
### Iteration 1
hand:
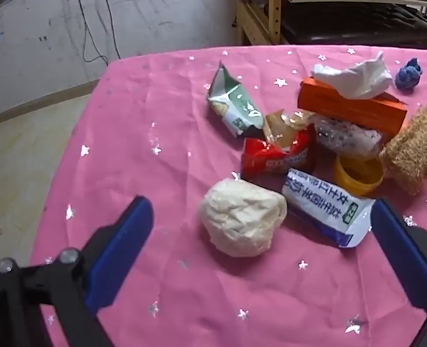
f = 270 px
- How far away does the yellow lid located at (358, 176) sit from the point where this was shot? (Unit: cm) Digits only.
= 18.9
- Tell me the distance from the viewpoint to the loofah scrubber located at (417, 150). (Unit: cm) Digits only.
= 15.9

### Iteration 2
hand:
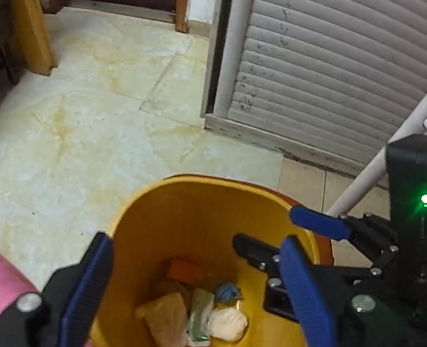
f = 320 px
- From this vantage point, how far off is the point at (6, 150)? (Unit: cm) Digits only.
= 104.0

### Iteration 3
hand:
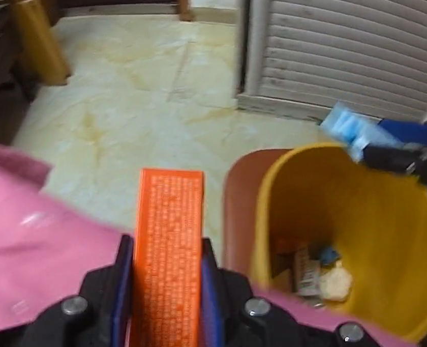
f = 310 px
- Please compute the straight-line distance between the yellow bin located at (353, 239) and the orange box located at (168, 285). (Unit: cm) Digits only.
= 42.6
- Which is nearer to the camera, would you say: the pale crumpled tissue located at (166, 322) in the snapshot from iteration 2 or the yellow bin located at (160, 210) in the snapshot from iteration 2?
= yellow bin
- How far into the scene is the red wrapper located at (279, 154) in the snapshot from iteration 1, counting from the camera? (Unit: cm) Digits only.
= 18.8

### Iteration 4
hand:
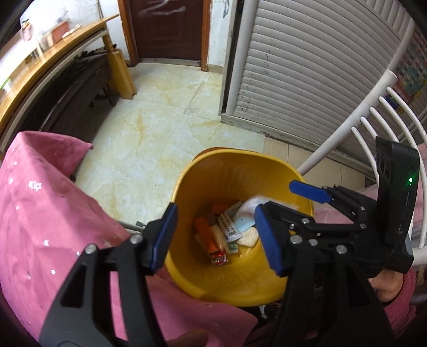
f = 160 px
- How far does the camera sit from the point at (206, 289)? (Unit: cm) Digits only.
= 17.0
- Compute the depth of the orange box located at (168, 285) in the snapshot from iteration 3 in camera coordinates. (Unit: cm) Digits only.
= 9.9
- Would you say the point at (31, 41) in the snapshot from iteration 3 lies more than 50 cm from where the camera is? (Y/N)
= Y
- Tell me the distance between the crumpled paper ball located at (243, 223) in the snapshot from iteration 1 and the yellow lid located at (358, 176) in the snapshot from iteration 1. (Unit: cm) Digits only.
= 10.3
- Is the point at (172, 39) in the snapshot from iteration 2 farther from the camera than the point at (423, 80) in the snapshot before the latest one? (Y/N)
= Y
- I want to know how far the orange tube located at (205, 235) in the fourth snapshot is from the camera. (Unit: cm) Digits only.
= 37.3
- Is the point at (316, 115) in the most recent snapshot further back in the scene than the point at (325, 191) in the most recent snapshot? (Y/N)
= Y
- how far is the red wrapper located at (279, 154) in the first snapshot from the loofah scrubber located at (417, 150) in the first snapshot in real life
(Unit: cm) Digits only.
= 11.0
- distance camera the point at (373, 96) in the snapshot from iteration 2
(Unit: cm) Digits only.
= 85.2
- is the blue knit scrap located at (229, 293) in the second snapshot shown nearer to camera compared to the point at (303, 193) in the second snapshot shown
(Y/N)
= Y
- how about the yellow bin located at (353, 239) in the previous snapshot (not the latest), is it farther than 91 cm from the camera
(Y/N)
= N
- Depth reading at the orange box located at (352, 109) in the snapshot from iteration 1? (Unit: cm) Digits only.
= 18.4
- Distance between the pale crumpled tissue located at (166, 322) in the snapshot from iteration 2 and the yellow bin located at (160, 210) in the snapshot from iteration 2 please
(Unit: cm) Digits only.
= 19.0
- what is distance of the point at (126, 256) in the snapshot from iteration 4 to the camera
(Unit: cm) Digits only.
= 6.0
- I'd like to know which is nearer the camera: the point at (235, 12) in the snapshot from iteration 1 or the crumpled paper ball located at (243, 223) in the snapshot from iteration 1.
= crumpled paper ball located at (243, 223) in the snapshot from iteration 1
